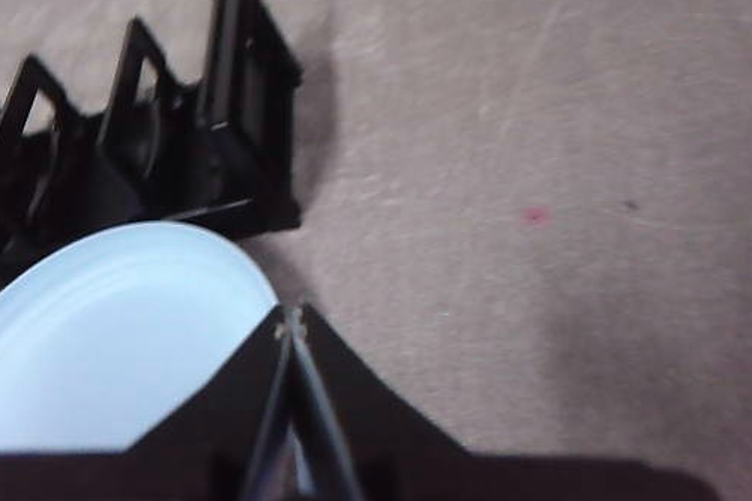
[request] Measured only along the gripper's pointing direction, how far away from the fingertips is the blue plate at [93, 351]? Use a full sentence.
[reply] The blue plate at [93, 351] lies ahead of the gripper tips, along the gripper axis, by 18.3 centimeters.
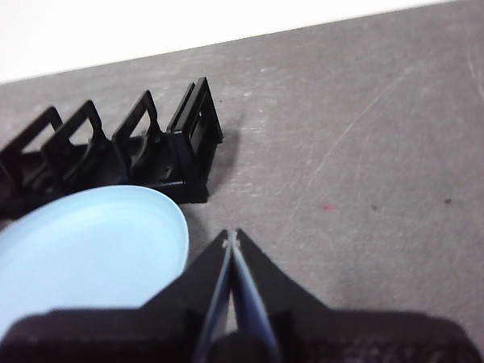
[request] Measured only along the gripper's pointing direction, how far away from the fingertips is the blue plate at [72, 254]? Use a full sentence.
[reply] The blue plate at [72, 254] lies ahead of the gripper tips, along the gripper axis, by 16.9 centimeters.
